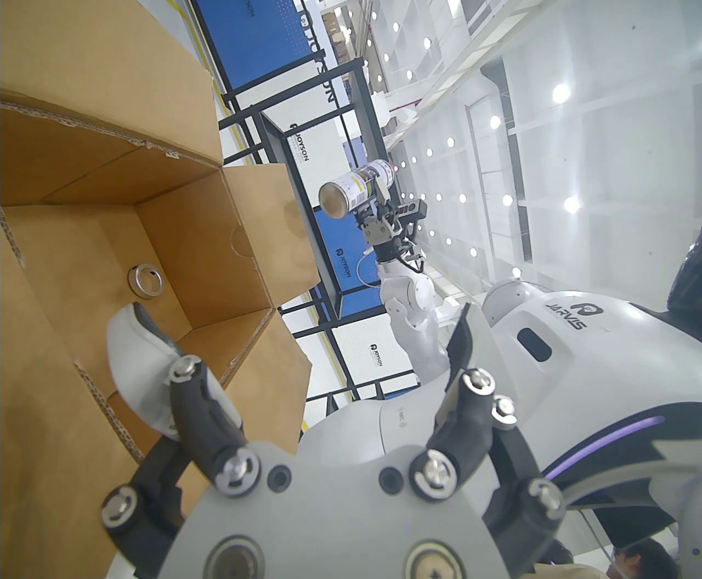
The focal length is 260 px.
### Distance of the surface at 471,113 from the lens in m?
4.98

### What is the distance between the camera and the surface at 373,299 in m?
3.37

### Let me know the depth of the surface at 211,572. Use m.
0.05

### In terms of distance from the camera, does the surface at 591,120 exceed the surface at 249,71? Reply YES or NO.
YES

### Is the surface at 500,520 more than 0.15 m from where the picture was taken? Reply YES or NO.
NO

